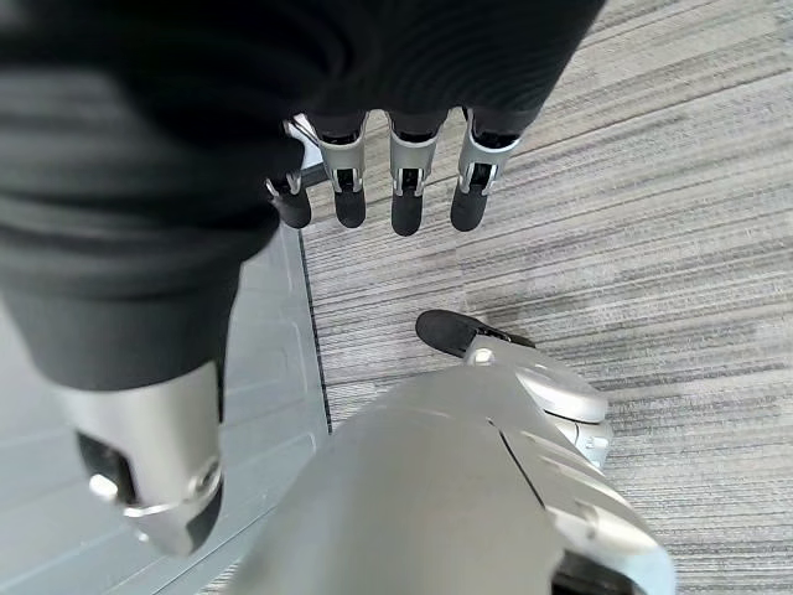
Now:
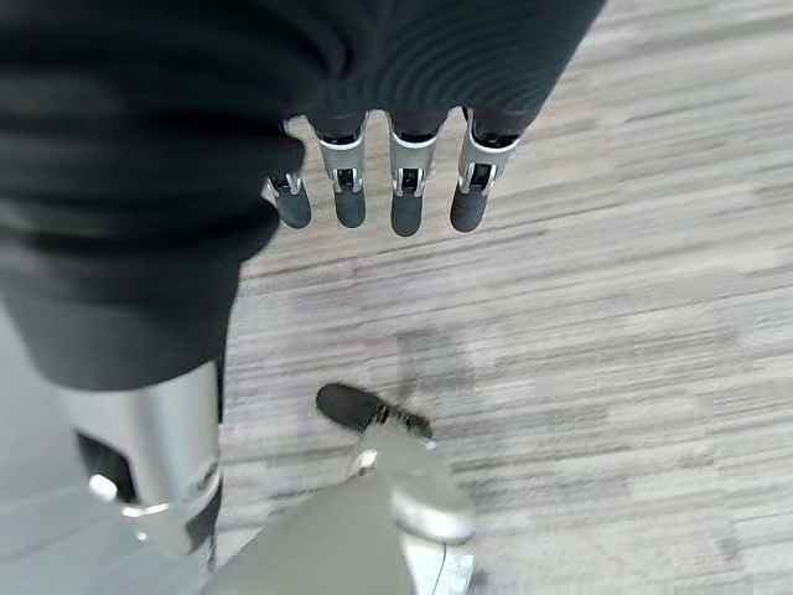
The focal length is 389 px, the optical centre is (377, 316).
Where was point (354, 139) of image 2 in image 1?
on the gripper
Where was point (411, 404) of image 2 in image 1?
[514, 328]
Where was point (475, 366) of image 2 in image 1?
[588, 283]
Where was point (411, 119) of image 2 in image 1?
on the gripper
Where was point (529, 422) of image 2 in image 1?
[654, 341]
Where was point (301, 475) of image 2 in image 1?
hidden
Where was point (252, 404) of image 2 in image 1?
[357, 331]
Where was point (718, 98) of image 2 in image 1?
out of view
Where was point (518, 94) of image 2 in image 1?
on the gripper
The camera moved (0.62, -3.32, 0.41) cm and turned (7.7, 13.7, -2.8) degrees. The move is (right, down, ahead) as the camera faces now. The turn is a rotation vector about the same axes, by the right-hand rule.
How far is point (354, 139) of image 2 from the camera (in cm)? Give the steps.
In image 1: it moves with the camera, so can't triangulate
Estimated depth ≈ 14.0 cm
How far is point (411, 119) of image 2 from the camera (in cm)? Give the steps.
In image 1: it moves with the camera, so can't triangulate
Estimated depth ≈ 13.1 cm
